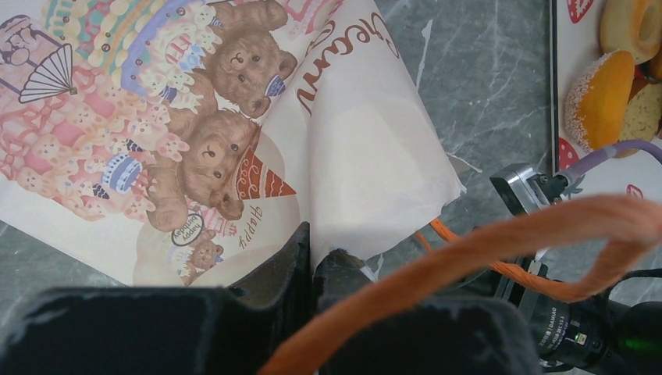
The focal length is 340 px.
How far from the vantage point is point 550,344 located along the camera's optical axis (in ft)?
0.774

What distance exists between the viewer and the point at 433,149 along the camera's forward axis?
0.497 feet

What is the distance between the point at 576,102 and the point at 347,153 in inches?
14.62

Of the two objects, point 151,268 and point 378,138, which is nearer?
point 378,138

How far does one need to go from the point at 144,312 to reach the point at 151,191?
11.36 inches

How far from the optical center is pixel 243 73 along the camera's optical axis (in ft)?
0.973

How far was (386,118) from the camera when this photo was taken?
0.505ft

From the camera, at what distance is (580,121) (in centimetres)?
37.8

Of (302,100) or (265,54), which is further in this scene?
(265,54)

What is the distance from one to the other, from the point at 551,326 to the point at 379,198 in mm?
189

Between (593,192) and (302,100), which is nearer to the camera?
(302,100)

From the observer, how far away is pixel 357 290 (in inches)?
3.10

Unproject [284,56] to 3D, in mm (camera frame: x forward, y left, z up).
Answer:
(300, 41, 118)

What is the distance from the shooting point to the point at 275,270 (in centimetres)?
9.3

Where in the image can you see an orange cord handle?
[500, 242]

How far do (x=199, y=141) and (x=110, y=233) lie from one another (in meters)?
0.107

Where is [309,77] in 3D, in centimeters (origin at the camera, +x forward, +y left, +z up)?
(16.9, 1.0, 5.6)

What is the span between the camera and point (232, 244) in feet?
0.932
